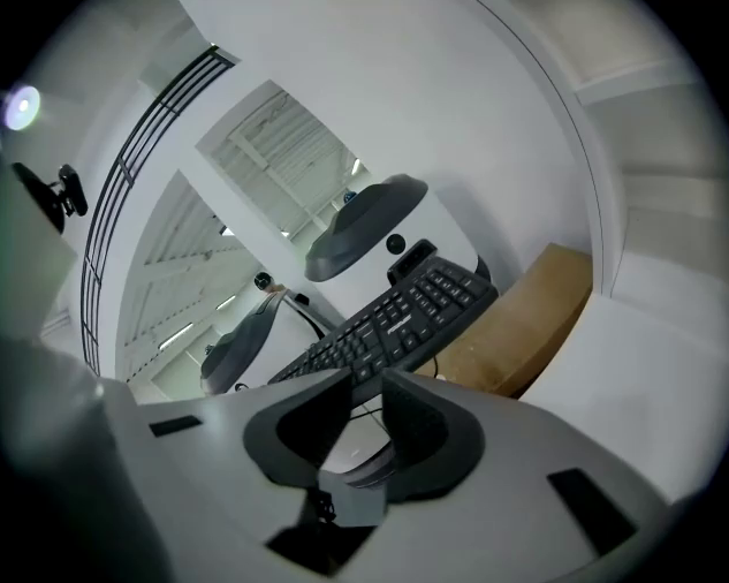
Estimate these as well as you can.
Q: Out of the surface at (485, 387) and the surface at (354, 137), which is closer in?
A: The surface at (485, 387)
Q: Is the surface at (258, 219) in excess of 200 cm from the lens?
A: No
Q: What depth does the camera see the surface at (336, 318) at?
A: ~122.2 cm
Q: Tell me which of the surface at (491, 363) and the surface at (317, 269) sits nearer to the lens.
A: The surface at (491, 363)
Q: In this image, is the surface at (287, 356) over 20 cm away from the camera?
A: Yes
